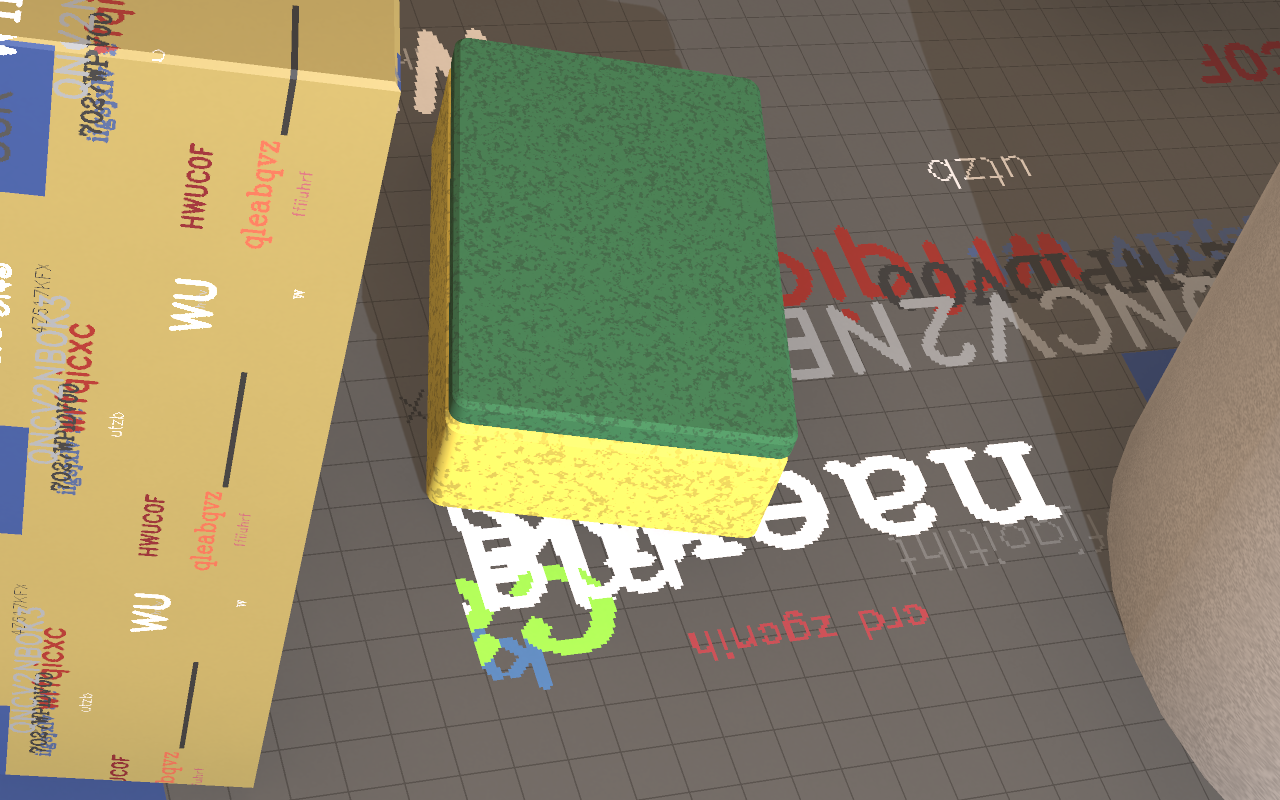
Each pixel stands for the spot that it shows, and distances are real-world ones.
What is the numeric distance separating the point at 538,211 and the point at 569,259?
0.51 inches

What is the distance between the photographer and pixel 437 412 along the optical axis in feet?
1.47

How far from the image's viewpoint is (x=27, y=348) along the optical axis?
1.039 ft

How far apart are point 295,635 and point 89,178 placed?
0.485 feet

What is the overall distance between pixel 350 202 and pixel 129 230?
0.03 m

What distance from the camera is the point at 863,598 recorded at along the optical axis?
460mm

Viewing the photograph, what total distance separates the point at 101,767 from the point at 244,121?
0.15m

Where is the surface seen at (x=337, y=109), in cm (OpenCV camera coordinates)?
(-3.6, -3.4, 28.9)

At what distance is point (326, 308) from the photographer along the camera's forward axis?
0.32m

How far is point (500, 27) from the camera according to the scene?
541 millimetres

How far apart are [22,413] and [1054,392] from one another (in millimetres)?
247

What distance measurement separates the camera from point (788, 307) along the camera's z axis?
1.659ft

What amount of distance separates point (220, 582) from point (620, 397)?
0.331 ft

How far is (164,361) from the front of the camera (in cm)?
32.1

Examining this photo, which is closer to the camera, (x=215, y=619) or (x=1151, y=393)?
(x=215, y=619)

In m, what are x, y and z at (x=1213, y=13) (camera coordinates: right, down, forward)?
(0.142, -0.096, 0.606)

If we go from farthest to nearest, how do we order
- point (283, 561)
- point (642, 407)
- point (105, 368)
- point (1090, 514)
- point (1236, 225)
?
point (1236, 225), point (1090, 514), point (642, 407), point (283, 561), point (105, 368)

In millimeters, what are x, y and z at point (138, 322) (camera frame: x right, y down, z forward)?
(-65, -10, 315)

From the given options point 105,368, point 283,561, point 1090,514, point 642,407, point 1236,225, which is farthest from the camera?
point 1236,225

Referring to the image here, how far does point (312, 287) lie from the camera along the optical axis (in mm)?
312

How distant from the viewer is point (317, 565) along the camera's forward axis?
436 millimetres

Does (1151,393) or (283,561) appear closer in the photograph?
(283,561)

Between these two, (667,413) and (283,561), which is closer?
(283,561)
